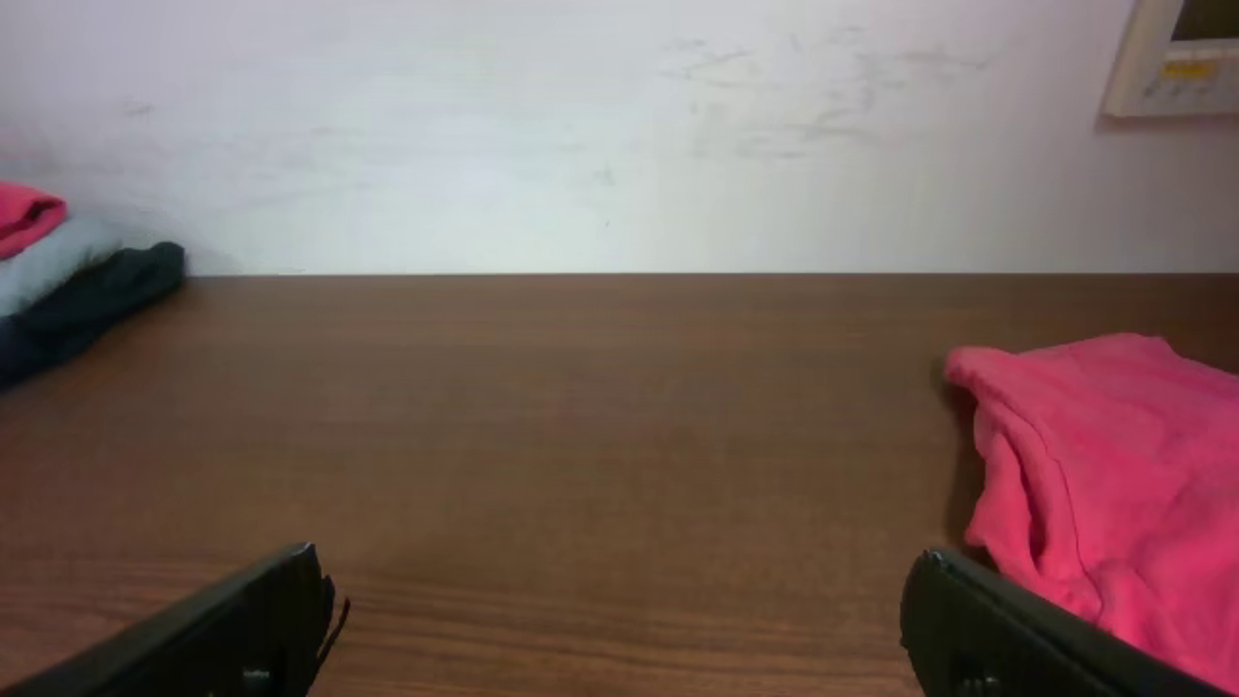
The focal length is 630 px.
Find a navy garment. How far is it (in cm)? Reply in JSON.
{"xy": [53, 330], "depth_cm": 52.4}
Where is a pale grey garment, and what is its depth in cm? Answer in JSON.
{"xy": [84, 241], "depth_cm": 56.1}
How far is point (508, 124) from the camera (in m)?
0.574
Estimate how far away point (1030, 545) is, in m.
0.296
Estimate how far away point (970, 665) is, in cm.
7.9
